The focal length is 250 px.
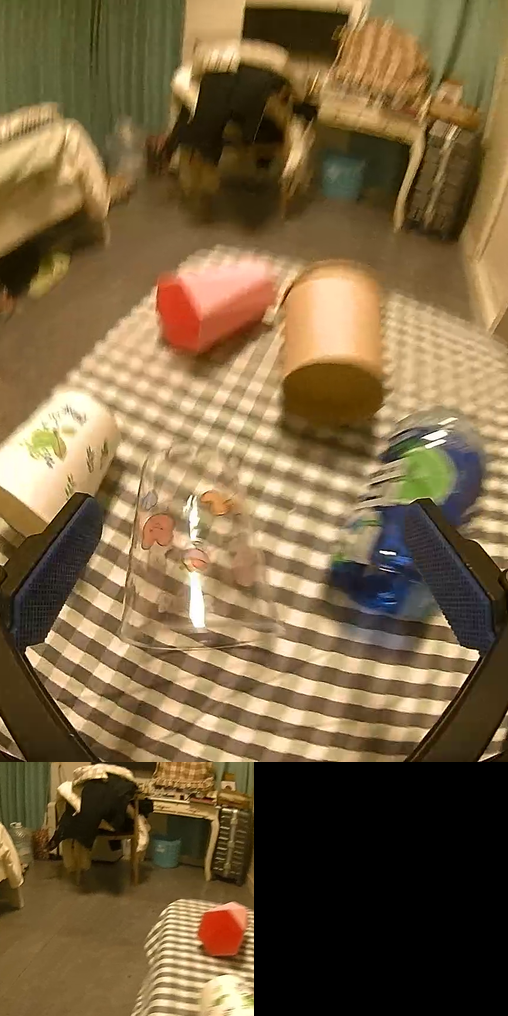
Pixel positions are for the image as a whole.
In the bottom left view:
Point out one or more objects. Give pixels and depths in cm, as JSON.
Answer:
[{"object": "white cup", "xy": [227, 1004], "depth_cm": 16.5}, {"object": "cluttered desk chair", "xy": [102, 813], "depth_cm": 152.6}]

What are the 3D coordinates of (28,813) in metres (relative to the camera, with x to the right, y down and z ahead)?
(-1.267, -1.066, 3.089)

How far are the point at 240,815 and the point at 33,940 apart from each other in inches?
76.86

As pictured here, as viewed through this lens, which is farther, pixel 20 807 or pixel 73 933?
pixel 20 807

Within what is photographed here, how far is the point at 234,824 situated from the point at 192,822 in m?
0.478

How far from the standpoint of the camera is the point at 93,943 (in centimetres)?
124.2

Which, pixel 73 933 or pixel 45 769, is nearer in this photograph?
pixel 73 933

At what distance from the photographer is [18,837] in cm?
246.0

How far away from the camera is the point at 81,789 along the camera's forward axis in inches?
61.66

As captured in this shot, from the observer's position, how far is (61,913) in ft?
5.008

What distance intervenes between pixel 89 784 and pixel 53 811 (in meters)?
1.219

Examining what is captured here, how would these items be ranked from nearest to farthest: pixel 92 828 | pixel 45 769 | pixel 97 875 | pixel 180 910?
pixel 180 910 < pixel 92 828 < pixel 97 875 < pixel 45 769

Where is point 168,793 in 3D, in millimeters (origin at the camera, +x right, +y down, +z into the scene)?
(389, -932, 2275)

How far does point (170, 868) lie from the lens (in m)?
2.571

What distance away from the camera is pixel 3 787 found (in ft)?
9.978

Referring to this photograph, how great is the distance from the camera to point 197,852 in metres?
2.559

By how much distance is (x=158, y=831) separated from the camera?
266.2 cm

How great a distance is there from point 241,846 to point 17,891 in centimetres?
189.1
